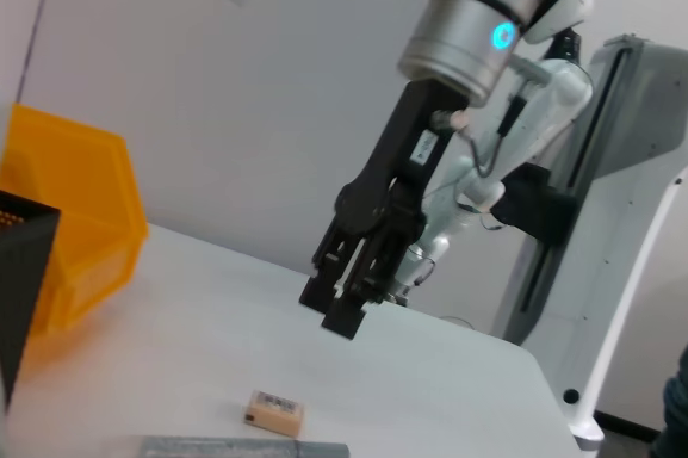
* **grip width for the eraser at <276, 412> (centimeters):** 2.0
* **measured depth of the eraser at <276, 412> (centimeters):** 41.0
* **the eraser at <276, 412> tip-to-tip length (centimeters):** 3.2
